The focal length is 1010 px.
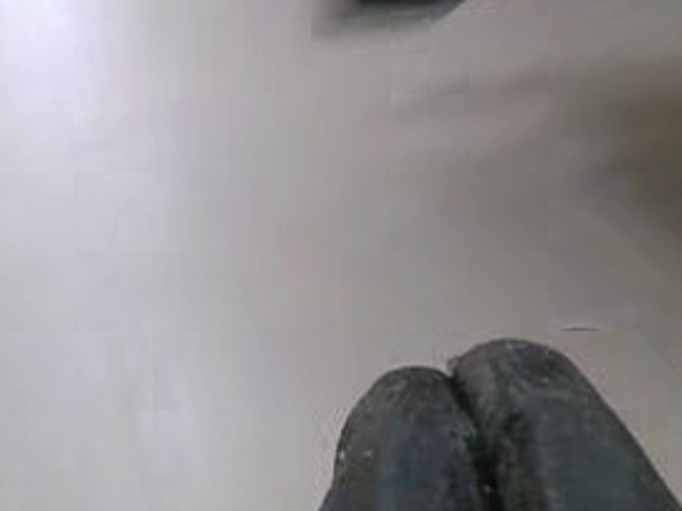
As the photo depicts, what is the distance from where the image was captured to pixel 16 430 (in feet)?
3.414

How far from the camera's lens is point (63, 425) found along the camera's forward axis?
1.040m

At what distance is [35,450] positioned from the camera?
1027 mm

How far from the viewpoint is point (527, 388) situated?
0.265 ft

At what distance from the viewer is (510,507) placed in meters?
0.071

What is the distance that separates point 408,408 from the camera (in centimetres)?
8.1

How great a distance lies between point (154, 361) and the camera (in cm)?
107.8

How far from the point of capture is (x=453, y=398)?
0.280 feet

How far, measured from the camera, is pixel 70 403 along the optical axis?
1055mm
